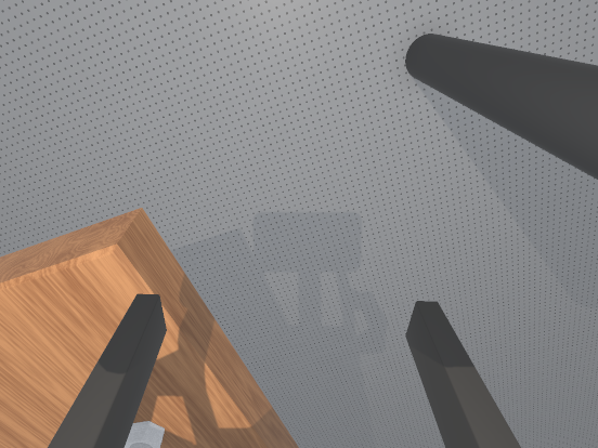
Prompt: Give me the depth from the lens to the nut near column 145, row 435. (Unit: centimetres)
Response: Approx. 16.2 cm

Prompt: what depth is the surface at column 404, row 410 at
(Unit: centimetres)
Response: Approx. 146.5 cm

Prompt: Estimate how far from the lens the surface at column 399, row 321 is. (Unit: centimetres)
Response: Approx. 120.6 cm

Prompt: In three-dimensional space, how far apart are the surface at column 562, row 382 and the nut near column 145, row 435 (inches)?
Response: Approx. 67.9 in

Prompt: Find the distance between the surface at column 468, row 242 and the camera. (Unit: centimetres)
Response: Approx. 105.5 cm

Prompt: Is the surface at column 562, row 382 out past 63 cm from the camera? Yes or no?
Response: Yes

